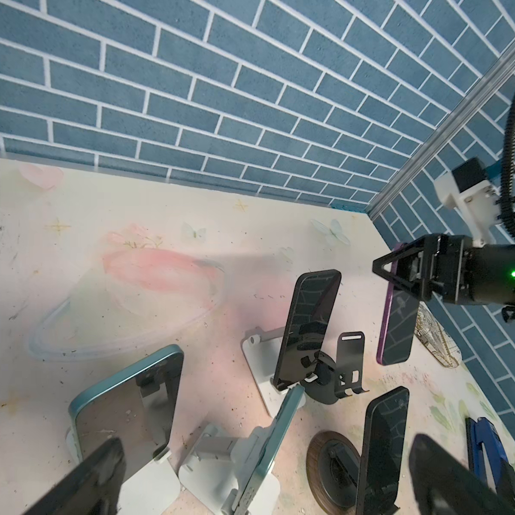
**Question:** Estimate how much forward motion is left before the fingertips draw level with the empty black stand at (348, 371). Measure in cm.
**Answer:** Approximately 25.4 cm.

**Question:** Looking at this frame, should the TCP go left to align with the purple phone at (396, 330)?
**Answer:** No.

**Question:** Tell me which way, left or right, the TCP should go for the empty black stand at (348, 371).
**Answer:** Right.

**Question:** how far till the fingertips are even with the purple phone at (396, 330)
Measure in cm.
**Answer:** Approximately 21.1 cm.

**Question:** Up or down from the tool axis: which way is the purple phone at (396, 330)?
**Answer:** Down.

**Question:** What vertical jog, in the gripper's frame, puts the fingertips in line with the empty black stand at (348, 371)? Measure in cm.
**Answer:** Down: 20.5 cm.

